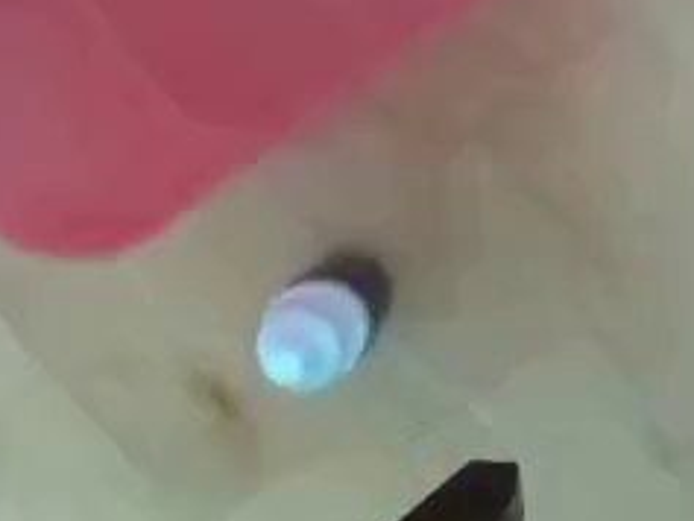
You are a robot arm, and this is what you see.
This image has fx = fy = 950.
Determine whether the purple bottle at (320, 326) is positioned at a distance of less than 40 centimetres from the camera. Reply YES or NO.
YES
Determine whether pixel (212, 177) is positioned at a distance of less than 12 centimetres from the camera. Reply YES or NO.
NO
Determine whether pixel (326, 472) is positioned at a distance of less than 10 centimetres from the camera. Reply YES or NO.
NO
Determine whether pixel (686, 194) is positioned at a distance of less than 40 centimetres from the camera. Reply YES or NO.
YES
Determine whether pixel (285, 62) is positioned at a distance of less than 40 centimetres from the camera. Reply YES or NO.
YES
